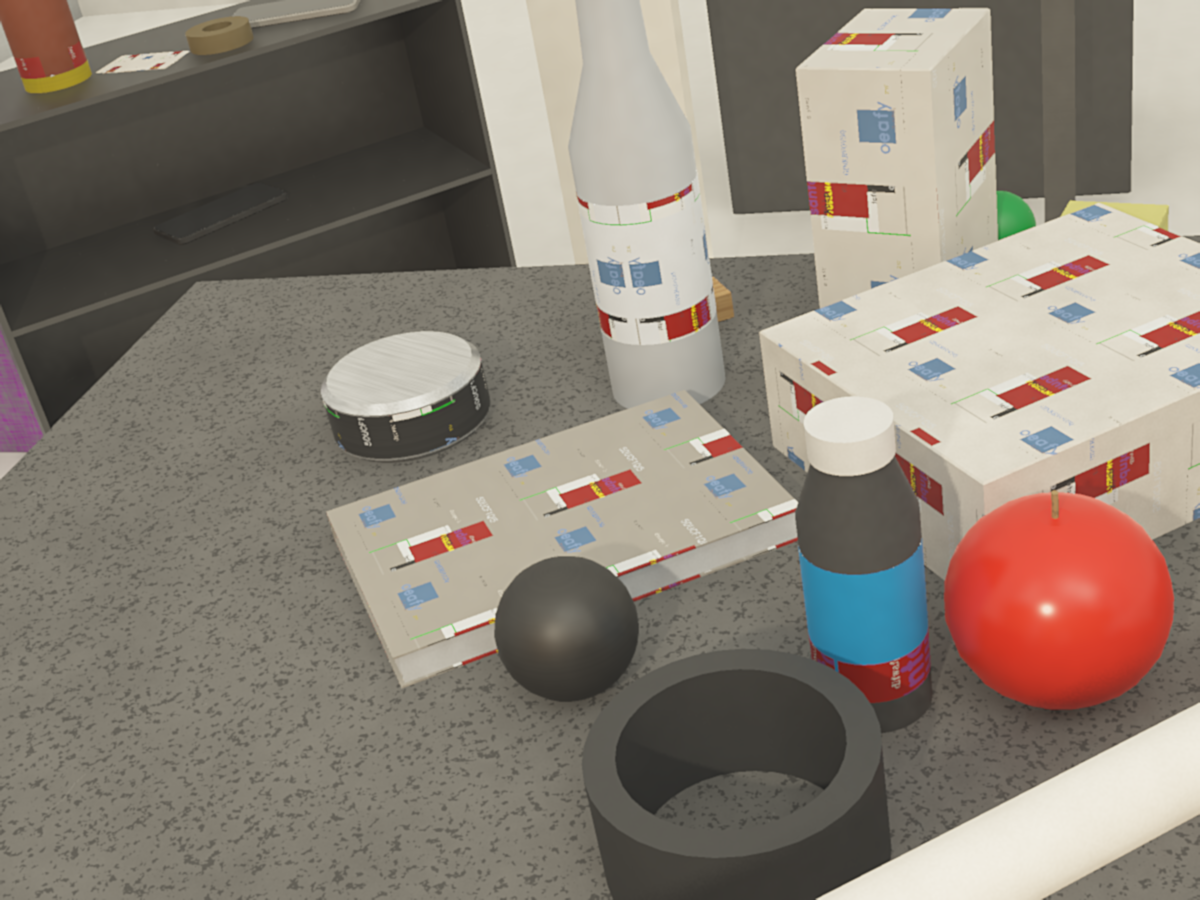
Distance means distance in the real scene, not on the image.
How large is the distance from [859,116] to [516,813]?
37.3 cm

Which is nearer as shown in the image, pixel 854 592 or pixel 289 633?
pixel 854 592

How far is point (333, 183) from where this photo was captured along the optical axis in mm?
1833

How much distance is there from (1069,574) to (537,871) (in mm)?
209

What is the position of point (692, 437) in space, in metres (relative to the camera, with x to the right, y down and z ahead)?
(0.044, -0.006, 0.738)

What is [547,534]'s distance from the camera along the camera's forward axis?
2.256ft

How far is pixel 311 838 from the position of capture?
1.875 feet

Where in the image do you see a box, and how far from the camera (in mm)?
(1019, 373), 646 mm

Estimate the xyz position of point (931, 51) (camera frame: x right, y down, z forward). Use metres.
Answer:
(0.156, -0.187, 0.730)

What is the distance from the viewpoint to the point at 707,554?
66.7 centimetres

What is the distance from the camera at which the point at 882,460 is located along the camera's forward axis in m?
0.52

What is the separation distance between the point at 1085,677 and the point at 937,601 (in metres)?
0.11

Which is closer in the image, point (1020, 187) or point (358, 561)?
point (358, 561)

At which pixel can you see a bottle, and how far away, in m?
(864,560), 0.529 m

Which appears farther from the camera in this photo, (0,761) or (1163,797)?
(0,761)

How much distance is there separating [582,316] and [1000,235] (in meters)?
0.24

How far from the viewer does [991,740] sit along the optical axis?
0.56m

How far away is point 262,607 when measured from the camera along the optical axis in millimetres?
704

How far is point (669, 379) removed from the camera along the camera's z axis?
78.4cm
